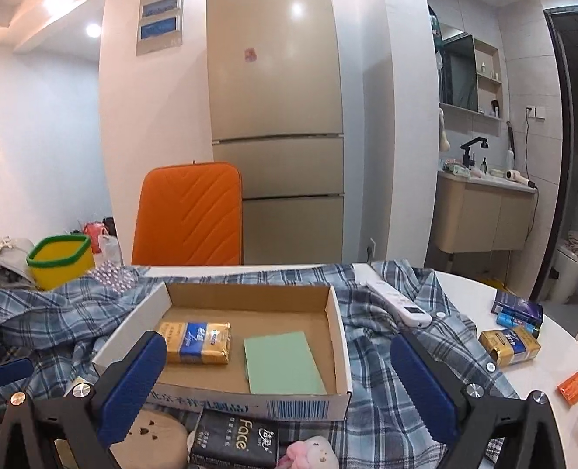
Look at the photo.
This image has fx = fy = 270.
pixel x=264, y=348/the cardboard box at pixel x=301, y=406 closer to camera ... The cardboard box at pixel x=301, y=406
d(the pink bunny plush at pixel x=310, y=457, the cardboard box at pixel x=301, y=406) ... 1.7 inches
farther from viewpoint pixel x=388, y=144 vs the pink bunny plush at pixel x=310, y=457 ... Pixel x=388, y=144
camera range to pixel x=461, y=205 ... 45.4 inches
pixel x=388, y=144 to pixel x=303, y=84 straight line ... 19.5 inches
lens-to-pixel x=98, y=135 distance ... 104.1 inches
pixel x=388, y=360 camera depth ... 10.1 inches
